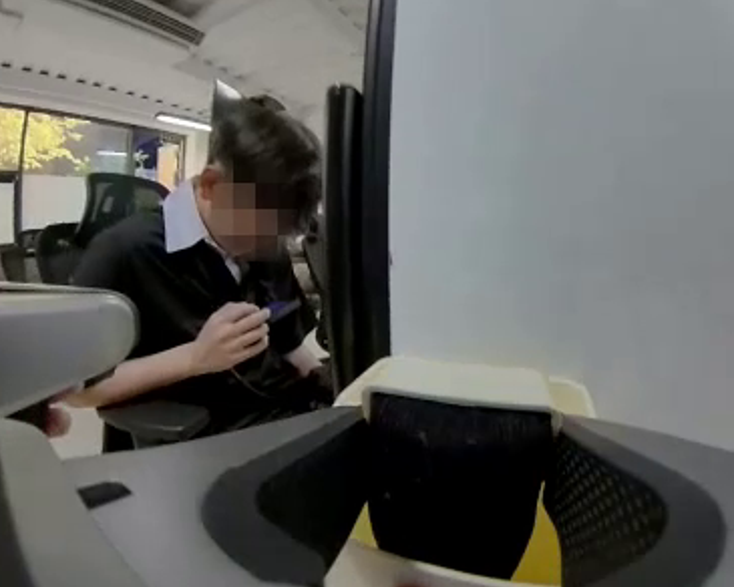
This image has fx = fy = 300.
which one closer to camera, pixel (582,270) or the eraser seen at (453,477)?
Answer:
the eraser seen at (453,477)
How far back from the lens is pixel (425,204)?
Answer:
16.3 centimetres
Estimate how far from the lens pixel (256,23) is.
Answer:
256.9 centimetres
depth from camera for pixel (610,262)
Answer:
12.0 centimetres
